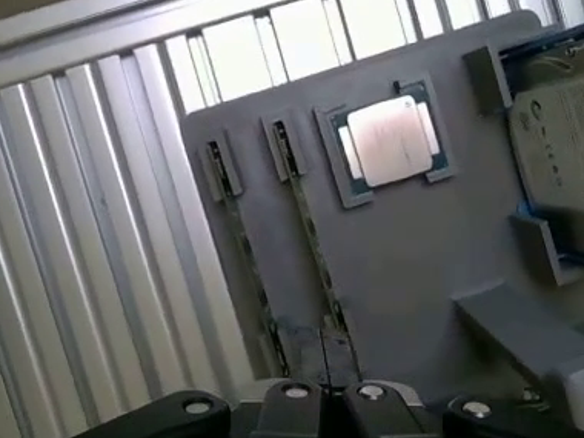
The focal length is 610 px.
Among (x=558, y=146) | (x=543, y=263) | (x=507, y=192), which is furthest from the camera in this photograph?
(x=507, y=192)

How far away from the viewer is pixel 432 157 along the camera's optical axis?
1.068 feet

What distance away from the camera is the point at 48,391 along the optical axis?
354 mm

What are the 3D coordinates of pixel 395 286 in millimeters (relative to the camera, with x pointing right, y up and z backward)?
(58, -37, -344)

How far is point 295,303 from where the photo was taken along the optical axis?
13.54 inches

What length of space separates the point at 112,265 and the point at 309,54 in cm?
16.5

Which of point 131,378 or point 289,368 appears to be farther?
point 131,378

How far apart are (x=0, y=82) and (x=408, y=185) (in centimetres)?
23.7

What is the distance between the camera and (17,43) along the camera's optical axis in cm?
33.0

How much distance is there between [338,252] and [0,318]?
0.652 ft

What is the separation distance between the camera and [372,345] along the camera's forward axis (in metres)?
0.347

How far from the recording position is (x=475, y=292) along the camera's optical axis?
0.346 m

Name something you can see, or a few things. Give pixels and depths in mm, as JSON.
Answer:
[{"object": "gray tray", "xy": [432, 242], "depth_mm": 342}]

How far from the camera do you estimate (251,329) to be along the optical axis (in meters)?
0.352

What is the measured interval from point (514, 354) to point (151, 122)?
22.1cm

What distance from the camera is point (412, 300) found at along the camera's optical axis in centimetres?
34.5

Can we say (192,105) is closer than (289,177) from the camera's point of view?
No

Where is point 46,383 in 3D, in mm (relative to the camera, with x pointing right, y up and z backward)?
(-143, -96, -353)
